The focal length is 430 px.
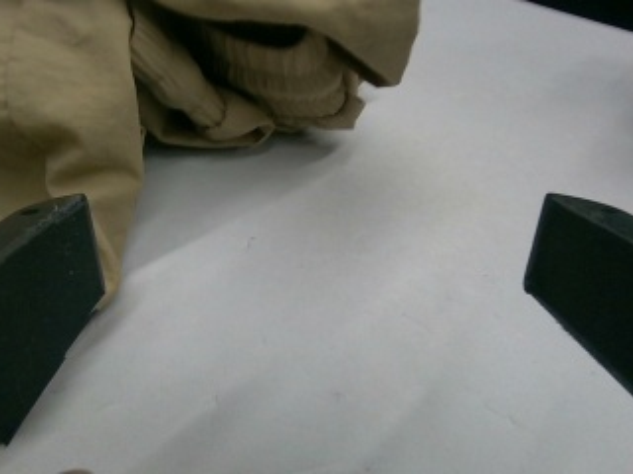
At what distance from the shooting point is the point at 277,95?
0.667 ft

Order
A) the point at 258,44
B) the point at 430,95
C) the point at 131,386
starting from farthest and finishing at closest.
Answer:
the point at 430,95 > the point at 258,44 > the point at 131,386

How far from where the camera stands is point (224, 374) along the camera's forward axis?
0.472ft

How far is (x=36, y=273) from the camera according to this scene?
0.066m

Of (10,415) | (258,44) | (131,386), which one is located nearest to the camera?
(10,415)

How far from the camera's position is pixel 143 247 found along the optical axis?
17.1 cm

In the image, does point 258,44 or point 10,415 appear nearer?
point 10,415

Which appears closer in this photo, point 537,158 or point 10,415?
point 10,415

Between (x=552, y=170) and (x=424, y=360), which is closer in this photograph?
(x=424, y=360)

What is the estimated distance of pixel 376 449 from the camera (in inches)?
5.41

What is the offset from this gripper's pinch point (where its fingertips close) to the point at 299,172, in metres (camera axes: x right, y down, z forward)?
(-0.007, -0.028, 0.107)

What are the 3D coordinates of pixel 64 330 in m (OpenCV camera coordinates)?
(-0.044, 0.016, 0.072)

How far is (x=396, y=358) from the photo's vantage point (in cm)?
15.9

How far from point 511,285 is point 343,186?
0.088 metres

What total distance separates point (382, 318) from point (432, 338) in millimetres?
20

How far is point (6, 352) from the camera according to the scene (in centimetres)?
5.9

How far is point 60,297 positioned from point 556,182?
9.84 inches

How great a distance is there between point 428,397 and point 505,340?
43 mm

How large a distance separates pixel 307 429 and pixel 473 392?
0.203 feet

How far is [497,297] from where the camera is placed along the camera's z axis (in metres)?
0.185

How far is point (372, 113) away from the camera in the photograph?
259mm

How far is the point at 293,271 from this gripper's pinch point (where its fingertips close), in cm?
7.1

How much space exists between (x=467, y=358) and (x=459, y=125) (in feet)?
0.509

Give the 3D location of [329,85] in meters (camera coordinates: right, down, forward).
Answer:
(0.006, -0.070, 0.199)

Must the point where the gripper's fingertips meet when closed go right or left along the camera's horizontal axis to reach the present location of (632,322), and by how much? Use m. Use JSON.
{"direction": "right", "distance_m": 0.050}

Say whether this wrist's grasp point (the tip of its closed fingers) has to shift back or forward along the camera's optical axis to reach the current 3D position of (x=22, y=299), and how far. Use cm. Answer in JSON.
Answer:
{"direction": "back", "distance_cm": 4.5}

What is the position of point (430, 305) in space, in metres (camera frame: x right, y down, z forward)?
(0.046, 0.028, 0.176)
